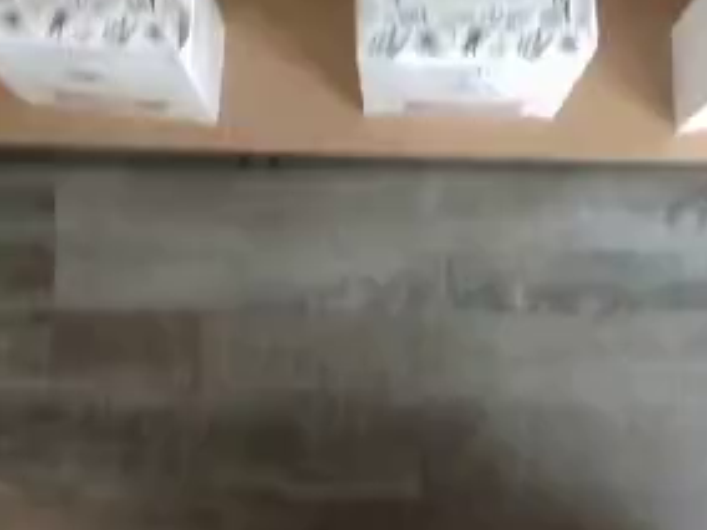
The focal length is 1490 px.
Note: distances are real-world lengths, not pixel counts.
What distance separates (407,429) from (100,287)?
0.742 feet

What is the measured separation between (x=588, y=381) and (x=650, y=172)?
146mm

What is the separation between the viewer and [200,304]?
39.62 inches

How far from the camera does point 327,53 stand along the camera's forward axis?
3.081 ft

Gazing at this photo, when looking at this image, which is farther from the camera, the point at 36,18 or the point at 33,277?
the point at 33,277

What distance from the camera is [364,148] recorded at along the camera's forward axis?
3.082ft

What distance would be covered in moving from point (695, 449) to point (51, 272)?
44.5 cm

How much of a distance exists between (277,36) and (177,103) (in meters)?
0.092

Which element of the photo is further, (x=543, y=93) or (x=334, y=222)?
(x=334, y=222)

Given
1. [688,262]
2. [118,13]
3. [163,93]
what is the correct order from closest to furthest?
[118,13] < [163,93] < [688,262]

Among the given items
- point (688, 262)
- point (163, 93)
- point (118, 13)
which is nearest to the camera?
point (118, 13)

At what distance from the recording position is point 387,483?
99.1 centimetres

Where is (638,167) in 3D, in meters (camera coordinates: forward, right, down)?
(1.000, 0.191, -0.065)

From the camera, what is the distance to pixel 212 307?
1006 millimetres

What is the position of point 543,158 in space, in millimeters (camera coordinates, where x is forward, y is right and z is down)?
(934, 119, -67)

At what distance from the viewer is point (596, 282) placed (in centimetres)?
99.5

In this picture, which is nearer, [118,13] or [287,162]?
[118,13]

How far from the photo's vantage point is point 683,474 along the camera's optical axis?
98.3 cm

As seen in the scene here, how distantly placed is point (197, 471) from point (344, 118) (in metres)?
0.256

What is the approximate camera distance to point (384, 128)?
936mm

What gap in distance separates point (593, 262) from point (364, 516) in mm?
228

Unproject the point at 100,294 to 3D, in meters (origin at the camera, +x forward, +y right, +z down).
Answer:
(1.010, -0.169, 0.020)

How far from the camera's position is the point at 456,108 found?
893 millimetres
